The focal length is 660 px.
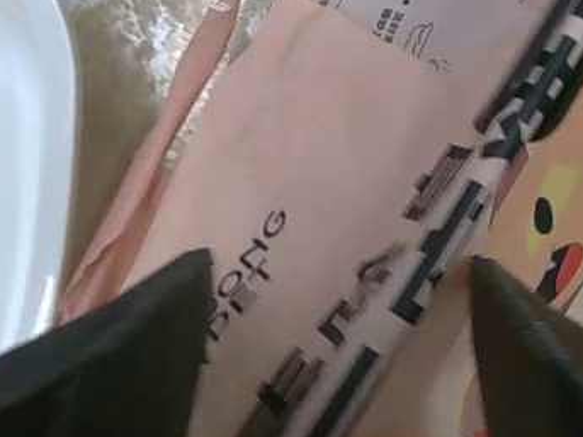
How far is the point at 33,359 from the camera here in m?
0.09

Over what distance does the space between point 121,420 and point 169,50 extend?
18.7cm

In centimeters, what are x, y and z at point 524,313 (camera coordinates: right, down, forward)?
(3.8, 1.6, 10.6)

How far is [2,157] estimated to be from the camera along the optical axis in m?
0.26

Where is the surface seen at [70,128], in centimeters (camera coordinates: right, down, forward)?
(-5.8, -2.4, 18.4)

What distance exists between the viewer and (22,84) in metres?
0.26

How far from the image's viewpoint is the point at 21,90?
0.26m

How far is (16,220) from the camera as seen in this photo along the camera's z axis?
10.30 inches

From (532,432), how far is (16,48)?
23.1 centimetres

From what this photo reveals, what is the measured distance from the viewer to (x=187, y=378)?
5.34 inches

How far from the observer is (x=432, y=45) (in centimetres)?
15.0

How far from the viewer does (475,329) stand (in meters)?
0.14

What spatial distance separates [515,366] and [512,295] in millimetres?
16

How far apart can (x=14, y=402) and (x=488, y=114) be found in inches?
3.84

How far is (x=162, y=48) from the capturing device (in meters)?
0.26

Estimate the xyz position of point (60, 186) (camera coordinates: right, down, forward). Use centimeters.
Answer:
(-6.1, -0.9, 18.5)

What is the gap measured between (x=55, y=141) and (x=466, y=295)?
0.376 ft
